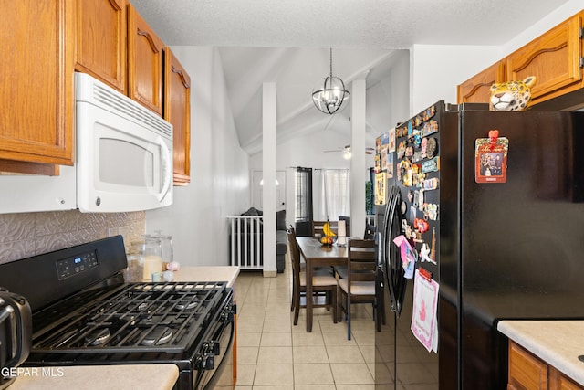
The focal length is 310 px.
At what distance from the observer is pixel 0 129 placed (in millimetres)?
679

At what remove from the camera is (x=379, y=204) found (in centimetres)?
208

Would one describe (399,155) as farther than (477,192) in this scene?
Yes

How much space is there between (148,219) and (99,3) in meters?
1.36

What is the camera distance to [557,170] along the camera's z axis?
4.26 feet

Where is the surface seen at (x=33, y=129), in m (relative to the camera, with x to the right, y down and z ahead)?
(-0.65, -0.16, 0.77)

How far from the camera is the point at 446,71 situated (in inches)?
95.7

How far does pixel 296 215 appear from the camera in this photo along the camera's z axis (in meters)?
9.36

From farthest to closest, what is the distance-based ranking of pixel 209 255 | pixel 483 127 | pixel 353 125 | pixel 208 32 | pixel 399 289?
pixel 353 125, pixel 209 255, pixel 208 32, pixel 399 289, pixel 483 127

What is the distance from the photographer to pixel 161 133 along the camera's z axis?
1.44m

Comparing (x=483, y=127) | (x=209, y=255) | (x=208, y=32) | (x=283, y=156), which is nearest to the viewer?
(x=483, y=127)

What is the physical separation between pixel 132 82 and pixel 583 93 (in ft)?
6.67

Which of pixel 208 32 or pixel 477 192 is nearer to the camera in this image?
pixel 477 192

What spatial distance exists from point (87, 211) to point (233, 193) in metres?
5.34

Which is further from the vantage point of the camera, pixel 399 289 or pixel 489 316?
pixel 399 289

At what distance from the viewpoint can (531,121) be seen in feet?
4.24

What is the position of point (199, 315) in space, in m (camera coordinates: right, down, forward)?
(-0.35, 0.46, 1.17)

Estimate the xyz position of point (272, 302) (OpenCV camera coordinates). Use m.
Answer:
(-0.25, 1.35, 3.86)

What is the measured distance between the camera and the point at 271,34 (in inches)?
86.5

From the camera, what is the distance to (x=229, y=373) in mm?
1563

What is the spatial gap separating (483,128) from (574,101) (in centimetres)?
72

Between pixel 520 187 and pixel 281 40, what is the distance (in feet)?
5.99

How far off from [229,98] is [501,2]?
4.63 meters
